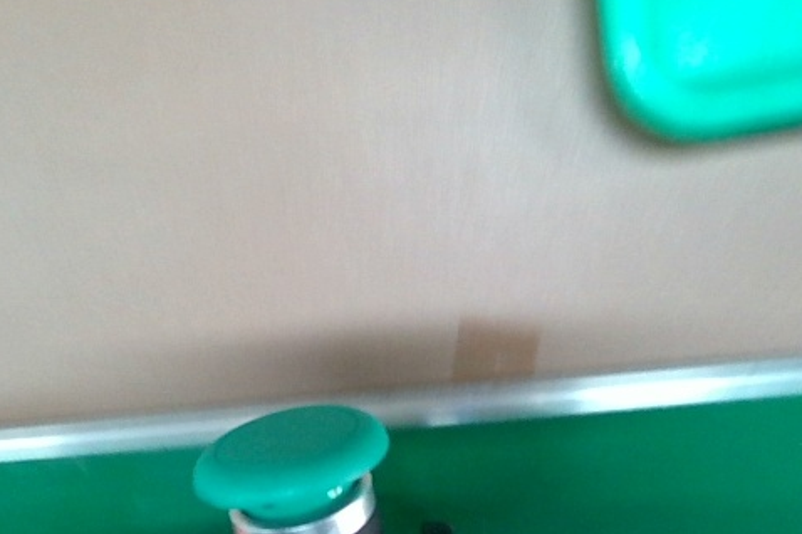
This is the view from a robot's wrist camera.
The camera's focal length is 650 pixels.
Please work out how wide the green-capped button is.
3.9 cm.
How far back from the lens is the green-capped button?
12.4 cm.
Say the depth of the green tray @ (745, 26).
21.2 cm.
